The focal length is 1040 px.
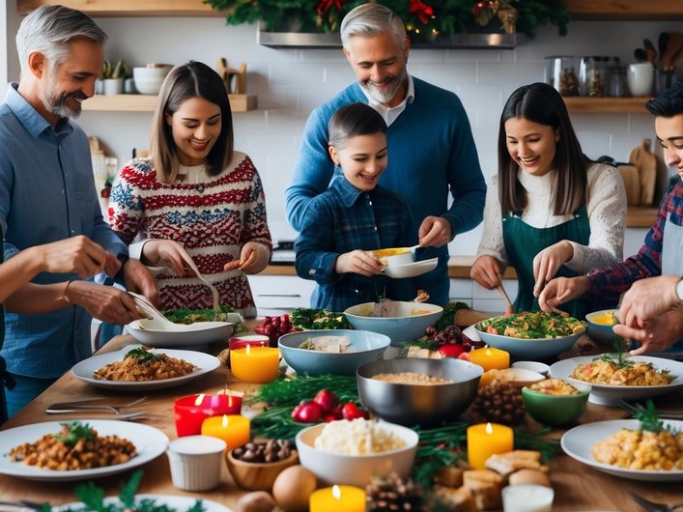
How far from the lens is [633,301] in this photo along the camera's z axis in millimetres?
2061

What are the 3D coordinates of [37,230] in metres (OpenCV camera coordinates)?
(-0.80, -0.07, 2.76)

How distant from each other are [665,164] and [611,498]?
3.93m

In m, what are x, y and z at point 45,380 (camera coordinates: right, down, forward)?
(-0.78, 0.33, 2.80)

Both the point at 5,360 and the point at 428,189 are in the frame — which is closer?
the point at 5,360

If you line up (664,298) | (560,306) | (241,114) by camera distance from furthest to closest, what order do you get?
(241,114) > (560,306) > (664,298)

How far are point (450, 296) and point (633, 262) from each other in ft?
7.02

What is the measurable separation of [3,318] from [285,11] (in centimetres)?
289

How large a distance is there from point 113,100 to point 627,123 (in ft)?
8.50

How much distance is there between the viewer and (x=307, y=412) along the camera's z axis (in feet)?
6.11

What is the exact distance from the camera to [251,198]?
10.2 ft

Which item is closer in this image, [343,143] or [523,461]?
[523,461]

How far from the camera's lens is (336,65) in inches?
210

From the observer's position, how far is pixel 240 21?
15.9 feet

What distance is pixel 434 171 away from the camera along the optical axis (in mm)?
3494

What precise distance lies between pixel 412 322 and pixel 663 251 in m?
0.71

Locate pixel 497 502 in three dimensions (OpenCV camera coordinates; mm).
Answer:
(237, 374, 1596)

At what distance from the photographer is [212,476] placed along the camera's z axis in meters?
1.65

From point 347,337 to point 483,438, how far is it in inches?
27.2

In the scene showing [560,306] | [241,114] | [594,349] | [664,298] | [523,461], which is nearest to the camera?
[523,461]

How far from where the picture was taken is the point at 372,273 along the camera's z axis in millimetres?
2740

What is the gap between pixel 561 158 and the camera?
10.2 ft

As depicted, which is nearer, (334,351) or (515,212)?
(334,351)
